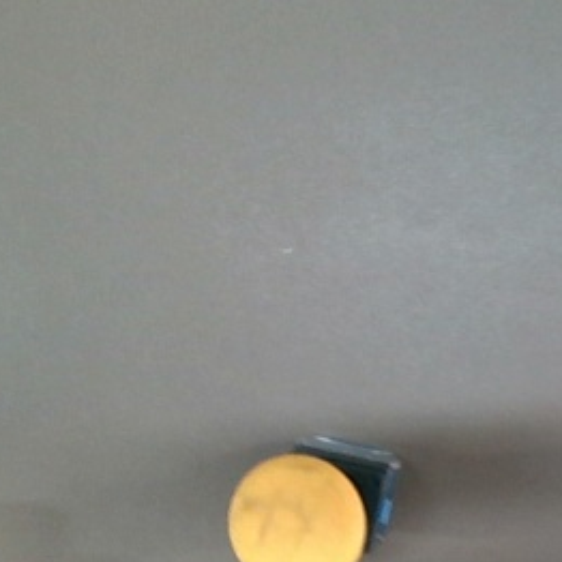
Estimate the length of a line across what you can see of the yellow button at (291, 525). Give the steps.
Physical span ≈ 3.8 cm
Opposite edges: (230, 525), (365, 525)
Span in pixels = 365 - 230 = 135 px
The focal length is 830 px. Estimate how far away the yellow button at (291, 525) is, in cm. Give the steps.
Depth = focal length × physical span / span in pixels = 830 × 3.8 / 135 = 23.4 cm
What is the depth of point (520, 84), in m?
0.29
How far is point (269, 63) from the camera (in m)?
0.30
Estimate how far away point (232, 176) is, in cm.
30.2
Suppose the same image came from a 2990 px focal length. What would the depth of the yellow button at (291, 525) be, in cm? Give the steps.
Depth = focal length × physical span / span in pixels = 2990 × 3.8 / 135 = 84.2 cm
